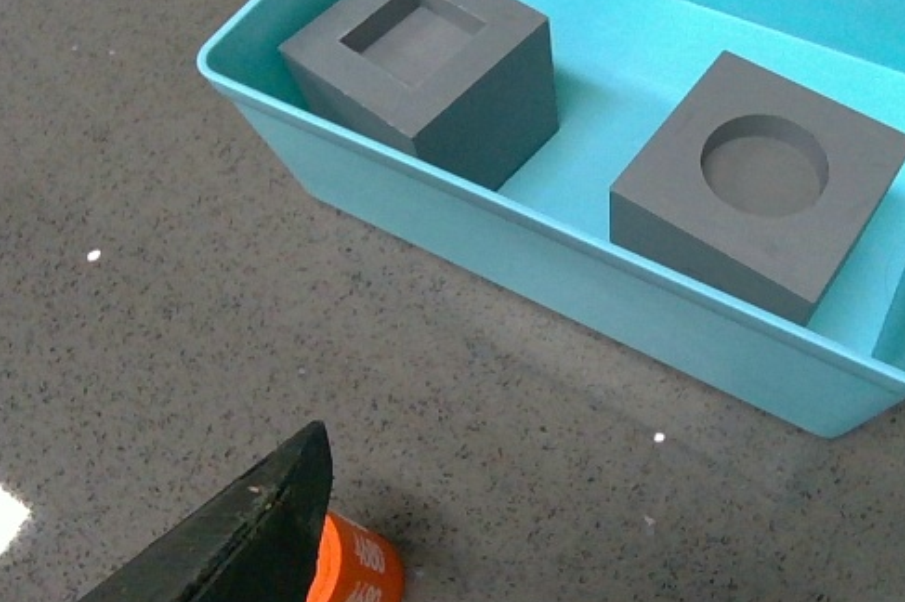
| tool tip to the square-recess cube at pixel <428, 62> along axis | 0.28m |
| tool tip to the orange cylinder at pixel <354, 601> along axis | 0.08m |
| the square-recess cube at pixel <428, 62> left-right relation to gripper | Left |
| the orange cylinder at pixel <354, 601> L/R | Left |
